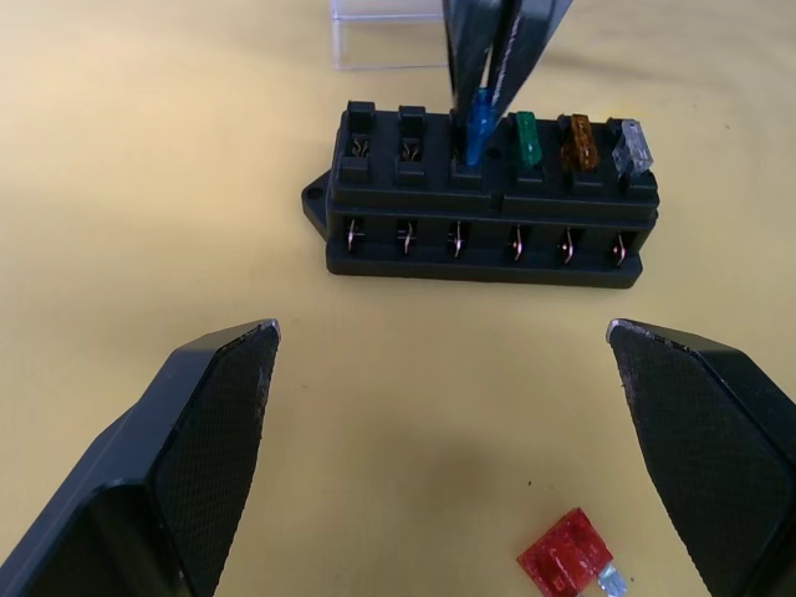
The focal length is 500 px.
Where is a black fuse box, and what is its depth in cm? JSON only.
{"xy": [399, 208], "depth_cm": 14.8}
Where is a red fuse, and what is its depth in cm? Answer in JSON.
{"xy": [570, 556], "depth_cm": 11.3}
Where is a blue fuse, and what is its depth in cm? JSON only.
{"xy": [631, 154], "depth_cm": 14.4}
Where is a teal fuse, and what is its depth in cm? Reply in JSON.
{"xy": [526, 121], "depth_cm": 15.1}
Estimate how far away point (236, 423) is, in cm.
8.0
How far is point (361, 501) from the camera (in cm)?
11.8
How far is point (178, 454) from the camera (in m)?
0.061
